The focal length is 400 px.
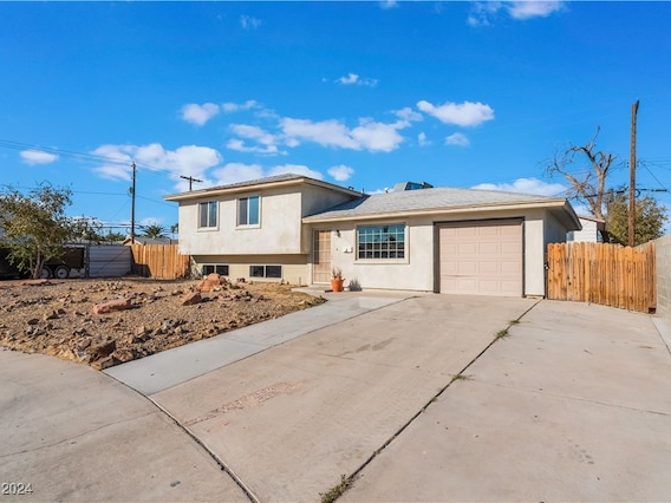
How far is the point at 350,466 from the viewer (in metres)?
3.02

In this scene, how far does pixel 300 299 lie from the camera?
10929 millimetres

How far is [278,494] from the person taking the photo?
9.04ft

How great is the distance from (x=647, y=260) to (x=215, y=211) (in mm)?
15375

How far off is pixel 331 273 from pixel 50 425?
35.7 feet

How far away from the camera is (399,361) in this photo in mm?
5493

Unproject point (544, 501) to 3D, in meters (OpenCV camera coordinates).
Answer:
(1.33, 1.60, 2.50)

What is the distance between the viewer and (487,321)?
7.76m

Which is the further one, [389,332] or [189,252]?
[189,252]

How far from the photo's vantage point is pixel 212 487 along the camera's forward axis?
287 centimetres

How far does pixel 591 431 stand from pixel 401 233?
984cm

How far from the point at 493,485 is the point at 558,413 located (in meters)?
1.50

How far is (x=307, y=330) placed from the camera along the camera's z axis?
7.62 metres

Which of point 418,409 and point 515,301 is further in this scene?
point 515,301

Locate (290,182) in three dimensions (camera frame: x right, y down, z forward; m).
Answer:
(-1.68, -2.56, 14.72)

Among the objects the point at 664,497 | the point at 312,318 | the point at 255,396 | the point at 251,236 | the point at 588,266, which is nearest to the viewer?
the point at 664,497

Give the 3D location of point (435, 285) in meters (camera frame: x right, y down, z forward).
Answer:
(3.10, 1.05, 12.22)

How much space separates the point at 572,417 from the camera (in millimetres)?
3668

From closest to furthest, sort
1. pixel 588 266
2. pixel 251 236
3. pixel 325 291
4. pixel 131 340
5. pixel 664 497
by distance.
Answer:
pixel 664 497, pixel 131 340, pixel 588 266, pixel 325 291, pixel 251 236

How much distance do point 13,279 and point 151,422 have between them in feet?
69.3

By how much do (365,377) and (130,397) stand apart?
2838mm

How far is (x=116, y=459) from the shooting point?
334cm

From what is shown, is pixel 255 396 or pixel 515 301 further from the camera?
pixel 515 301
